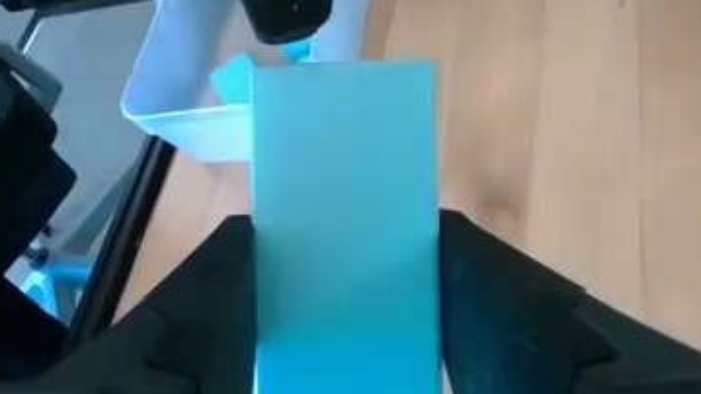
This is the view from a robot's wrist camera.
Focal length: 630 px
Input: camera to the spot at (614, 332) distance pls
Round it. Tell me briefly.
Output: From the lens, the spot at (614, 332) is about 0.07m away.
Input: In terms of depth, which comes first from the camera: the spot at (53, 256) or the spot at (155, 168)? Use a full sentence.
Output: Of the spot at (53, 256) and the spot at (155, 168), the shallower in depth is the spot at (155, 168).
Input: What's the depth of the spot at (317, 129) in this frame? Round it. Use a full sentence.
Output: The camera's distance to the spot at (317, 129) comes out to 0.10m.
Input: Length of the straight line joining the spot at (53, 256) and the spot at (614, 332)? Round it. Use a full sentence.
Output: Measured point to point, the spot at (53, 256) and the spot at (614, 332) are 1.37m apart.
Input: Could you estimate how far the spot at (692, 59) is from the camera? Round it. Use a full sentence.
Output: The camera's distance to the spot at (692, 59) comes out to 0.32m.
Input: How far off is the spot at (43, 141) from whoever took this picture? Round it. Tell me briefly.
Output: From the lens, the spot at (43, 141) is about 0.94m away.
